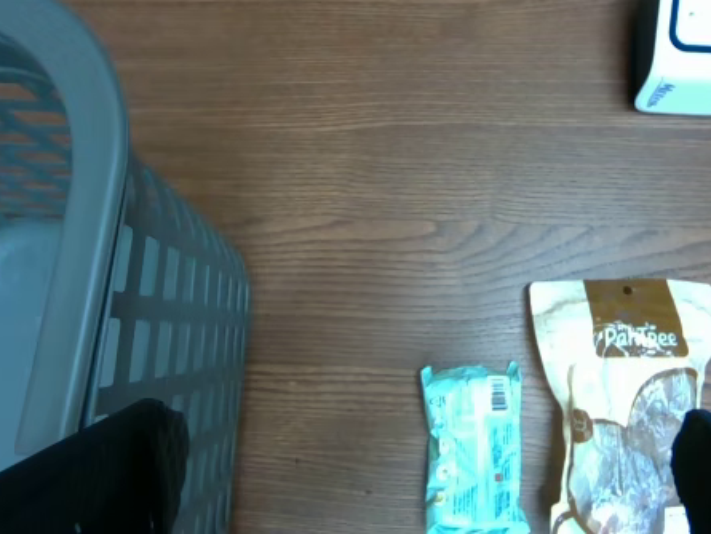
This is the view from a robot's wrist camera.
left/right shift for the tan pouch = right: 0.155 m
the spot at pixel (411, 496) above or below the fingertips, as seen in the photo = below
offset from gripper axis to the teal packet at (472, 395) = right: 0.035 m; down: 0.202 m
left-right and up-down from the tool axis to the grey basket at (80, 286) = left: 0.087 m; up: 0.006 m
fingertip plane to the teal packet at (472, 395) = 0.235 m
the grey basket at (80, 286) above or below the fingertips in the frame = above
